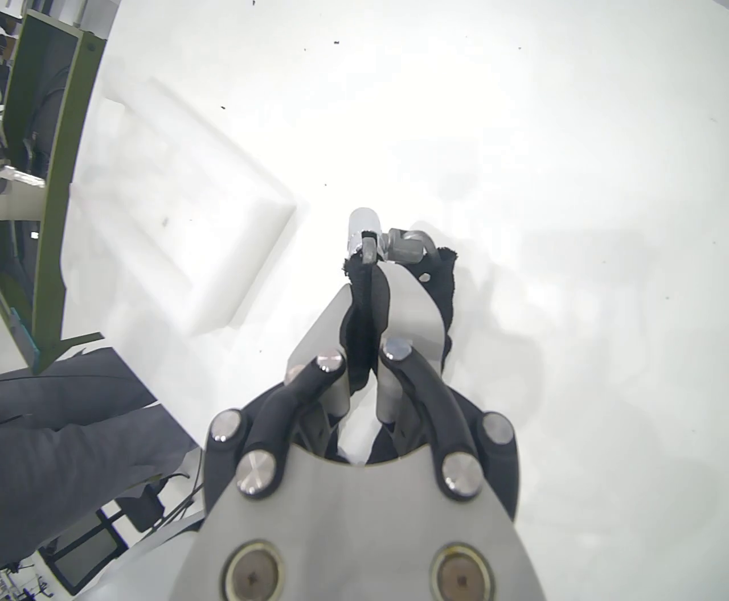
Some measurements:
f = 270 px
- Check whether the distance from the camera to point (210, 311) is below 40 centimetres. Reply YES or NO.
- YES
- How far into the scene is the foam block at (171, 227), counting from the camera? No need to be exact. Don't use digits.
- Twenty-eight centimetres
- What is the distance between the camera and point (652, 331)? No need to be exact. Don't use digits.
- Sixteen centimetres
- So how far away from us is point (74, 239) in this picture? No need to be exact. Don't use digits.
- Thirty-nine centimetres
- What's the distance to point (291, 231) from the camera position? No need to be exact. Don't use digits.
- Twenty-five centimetres
